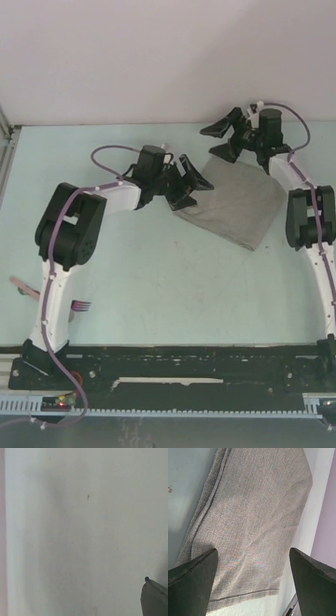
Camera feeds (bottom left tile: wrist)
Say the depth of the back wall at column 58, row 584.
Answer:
Estimated at 31.0 centimeters.
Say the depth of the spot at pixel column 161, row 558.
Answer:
Estimated at 14.6 centimeters.
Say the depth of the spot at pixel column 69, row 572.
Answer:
Estimated at 27.7 centimeters.
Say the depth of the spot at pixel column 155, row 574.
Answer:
Estimated at 15.1 centimeters.
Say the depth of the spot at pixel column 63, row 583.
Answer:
Estimated at 29.6 centimeters.
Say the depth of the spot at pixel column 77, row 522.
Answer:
Estimated at 25.2 centimeters.
